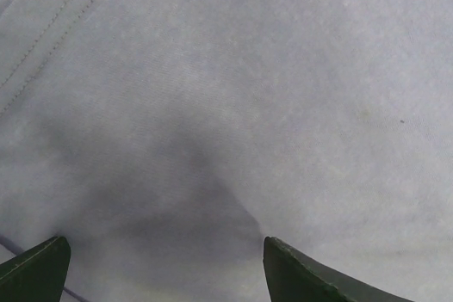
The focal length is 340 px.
Input: Could you work out how far sideways the hand has to go to line up with the cloth near (164,124)?
Output: Right by 0.1 centimeters.
